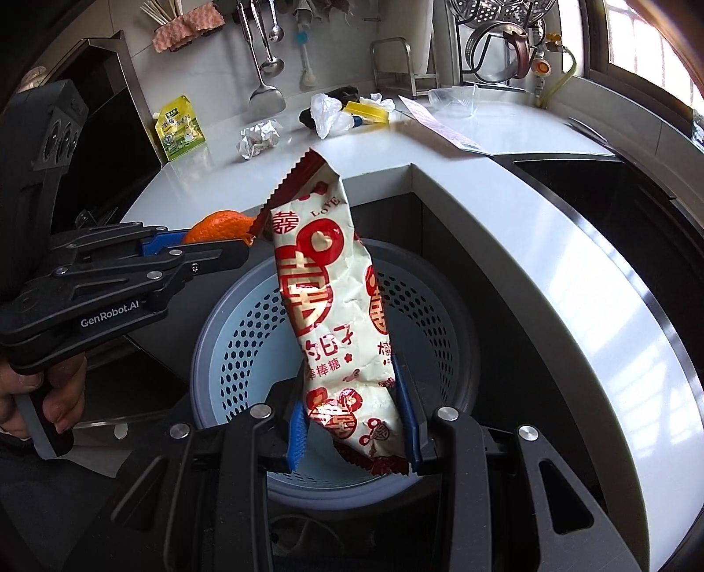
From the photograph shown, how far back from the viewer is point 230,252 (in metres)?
0.141

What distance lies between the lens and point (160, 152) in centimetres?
54.5

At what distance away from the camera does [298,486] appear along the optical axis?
163 mm

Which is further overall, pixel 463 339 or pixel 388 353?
pixel 463 339

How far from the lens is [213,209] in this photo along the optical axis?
269 millimetres

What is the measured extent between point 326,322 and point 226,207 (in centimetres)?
24.6

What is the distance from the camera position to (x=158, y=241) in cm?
12.7

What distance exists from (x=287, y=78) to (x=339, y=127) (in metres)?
0.456

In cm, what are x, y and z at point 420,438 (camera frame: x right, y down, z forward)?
(1.9, 3.9, 6.8)

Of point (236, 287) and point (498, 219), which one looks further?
point (236, 287)

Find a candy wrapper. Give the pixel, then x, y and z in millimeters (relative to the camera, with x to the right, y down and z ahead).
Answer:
(336,309), at (-6, 3, 88)

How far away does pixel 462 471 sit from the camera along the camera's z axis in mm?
51

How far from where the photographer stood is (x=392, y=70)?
50.8 centimetres

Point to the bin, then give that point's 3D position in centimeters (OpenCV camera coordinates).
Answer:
[228, 333], at (-14.0, 3.7, 27.6)

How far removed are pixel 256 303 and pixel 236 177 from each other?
7.02 inches

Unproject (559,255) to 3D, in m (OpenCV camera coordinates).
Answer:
(0.147, -0.032, 0.151)

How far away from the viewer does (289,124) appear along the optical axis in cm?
47.3

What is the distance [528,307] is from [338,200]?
0.141 m

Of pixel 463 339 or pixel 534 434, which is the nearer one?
pixel 534 434
